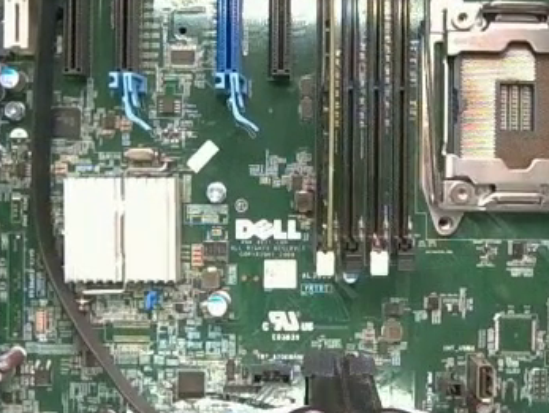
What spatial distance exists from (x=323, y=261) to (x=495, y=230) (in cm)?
7.2

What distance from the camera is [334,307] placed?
0.837 feet

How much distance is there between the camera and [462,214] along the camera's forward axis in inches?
9.90

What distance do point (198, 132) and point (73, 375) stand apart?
0.367 ft

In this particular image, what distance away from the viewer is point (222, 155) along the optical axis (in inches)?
10.01

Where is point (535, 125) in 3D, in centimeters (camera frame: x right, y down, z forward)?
(10.6, -3.3, 24.7)

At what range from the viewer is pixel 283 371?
0.256 meters

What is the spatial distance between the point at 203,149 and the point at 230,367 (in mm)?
89

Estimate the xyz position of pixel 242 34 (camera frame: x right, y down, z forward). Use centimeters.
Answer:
(-1.3, -7.0, 25.1)

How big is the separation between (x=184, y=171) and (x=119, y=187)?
2.6 cm

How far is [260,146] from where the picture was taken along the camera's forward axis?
0.833 ft

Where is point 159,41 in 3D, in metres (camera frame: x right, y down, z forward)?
(-0.047, -0.067, 0.254)

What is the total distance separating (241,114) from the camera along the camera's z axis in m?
0.253

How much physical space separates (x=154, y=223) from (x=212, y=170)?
0.104 feet

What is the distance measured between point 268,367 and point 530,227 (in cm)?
12.2

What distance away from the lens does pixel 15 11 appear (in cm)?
24.0

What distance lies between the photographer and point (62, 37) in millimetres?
251

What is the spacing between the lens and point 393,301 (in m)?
0.254
